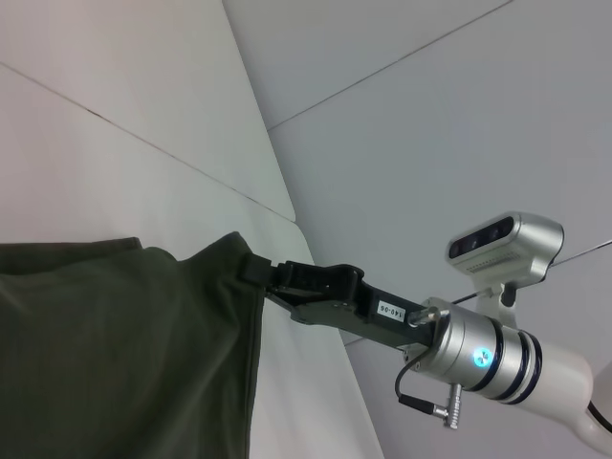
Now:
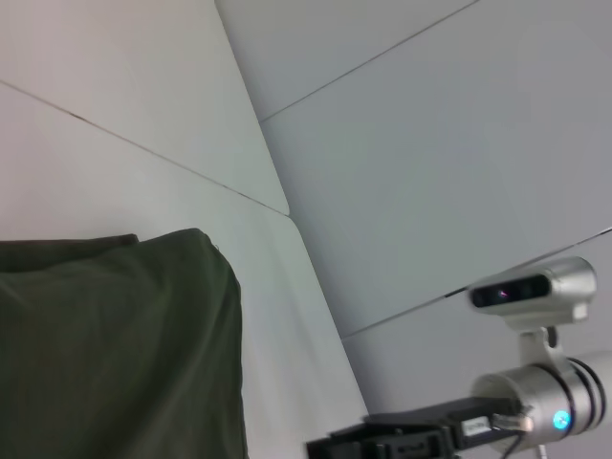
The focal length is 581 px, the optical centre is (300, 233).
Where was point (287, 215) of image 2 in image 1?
[293, 221]
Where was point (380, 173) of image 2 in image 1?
[386, 182]
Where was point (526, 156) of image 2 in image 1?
[531, 166]
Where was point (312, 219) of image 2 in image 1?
[317, 226]
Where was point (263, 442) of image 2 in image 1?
[269, 440]
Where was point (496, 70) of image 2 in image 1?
[502, 82]
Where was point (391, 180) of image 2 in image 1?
[397, 188]
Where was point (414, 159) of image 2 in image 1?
[420, 168]
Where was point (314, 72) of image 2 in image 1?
[321, 82]
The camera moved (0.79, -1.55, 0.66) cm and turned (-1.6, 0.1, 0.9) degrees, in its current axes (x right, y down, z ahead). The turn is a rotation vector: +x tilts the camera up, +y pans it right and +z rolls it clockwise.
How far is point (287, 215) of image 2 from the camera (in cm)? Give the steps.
Same point in image 1: (293, 221)
Lens distortion: small
With the camera's turn undone = (293, 221) rotated by (1.6, -0.1, -0.9) degrees = (292, 205)
Shift in y = 205 - 215 = -10 px
Pixels from centre = 205 - 233 = -28 px
Depth = (focal length × move down - pixels from centre × move ahead) / shift = (581 × (-1.55) - (-28) × 0.66) / (-10) = (-900.55 - (-18.48)) / (-10) = -882.07 / (-10) = 88.2 cm
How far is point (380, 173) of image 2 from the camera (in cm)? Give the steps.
Same point in image 1: (386, 182)
Lens distortion: small
With the camera's turn undone = (386, 182) rotated by (1.6, -0.1, -0.9) degrees = (384, 164)
Shift in y = 164 - 173 = -9 px, too small to triangulate
Depth by eye ≈ 87.2 cm
